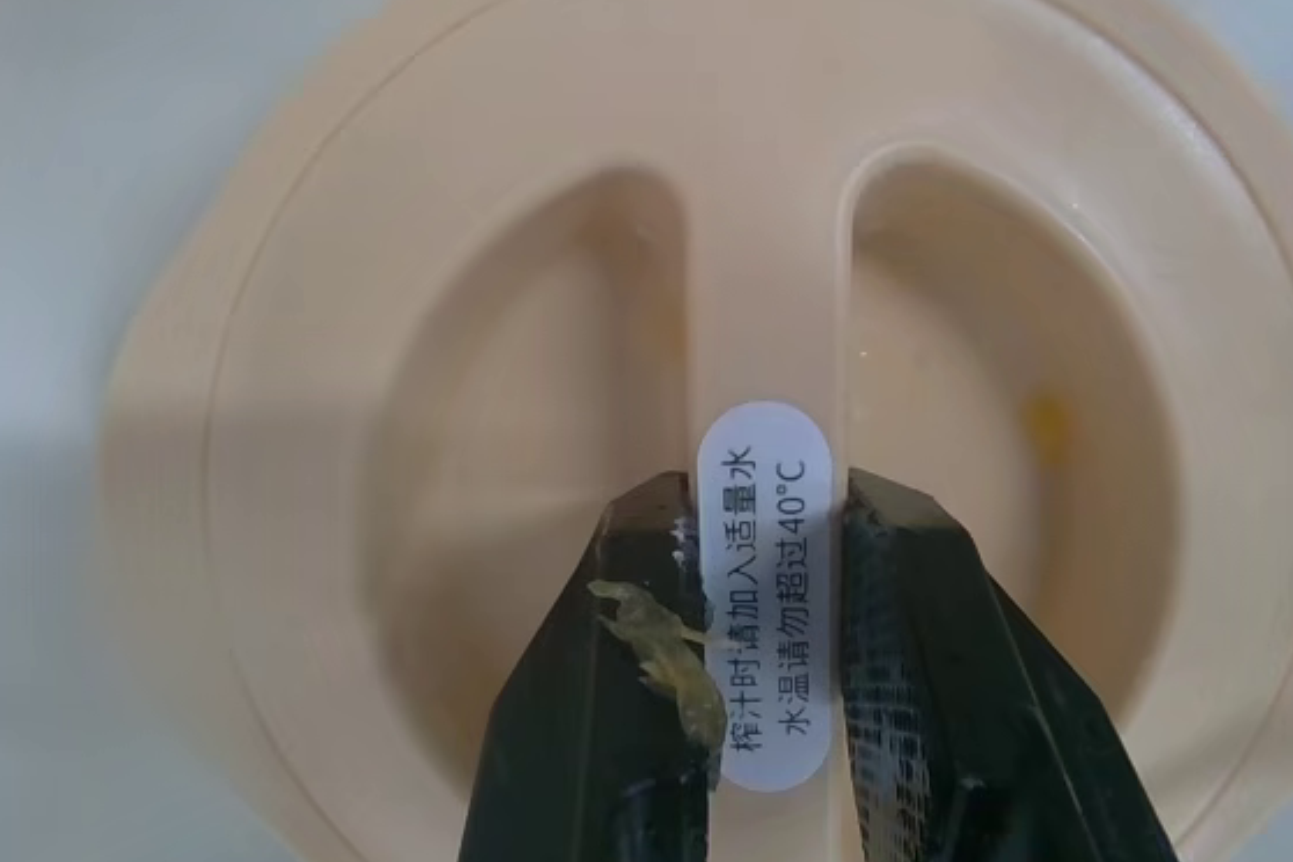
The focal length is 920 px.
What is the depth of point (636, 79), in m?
0.09
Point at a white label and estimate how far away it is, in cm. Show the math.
Pixel: (761, 568)
Endpoints: (765, 402), (765, 791)
Apparent size = 791 - 402 = 389 px
Physical size ≈ 4.0 cm
Distance = focal length × physical size / apparent size = 920 × 4.0 / 389 = 9.5 cm
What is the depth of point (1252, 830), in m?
0.10
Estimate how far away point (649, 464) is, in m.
0.11
